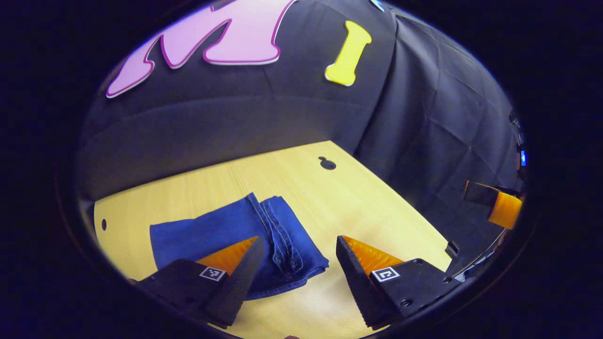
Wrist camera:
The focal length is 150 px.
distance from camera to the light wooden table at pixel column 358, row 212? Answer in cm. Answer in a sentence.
The light wooden table at pixel column 358, row 212 sits 34.9 centimeters from the camera.
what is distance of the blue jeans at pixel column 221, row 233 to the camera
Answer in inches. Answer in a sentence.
From where the picture was taken, the blue jeans at pixel column 221, row 233 is about 9.6 inches away.
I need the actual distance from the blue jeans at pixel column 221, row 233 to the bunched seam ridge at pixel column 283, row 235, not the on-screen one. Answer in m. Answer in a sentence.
Measured in 3D, the distance from the blue jeans at pixel column 221, row 233 to the bunched seam ridge at pixel column 283, row 235 is 0.125 meters.
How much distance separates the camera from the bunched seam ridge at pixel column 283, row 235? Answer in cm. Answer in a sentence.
The estimated depth of the bunched seam ridge at pixel column 283, row 235 from the camera is 26.6 centimeters.
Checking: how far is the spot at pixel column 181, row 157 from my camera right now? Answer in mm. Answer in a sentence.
Seen from the camera, the spot at pixel column 181, row 157 lies at a depth of 282 millimeters.
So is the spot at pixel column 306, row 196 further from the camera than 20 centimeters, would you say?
Yes.
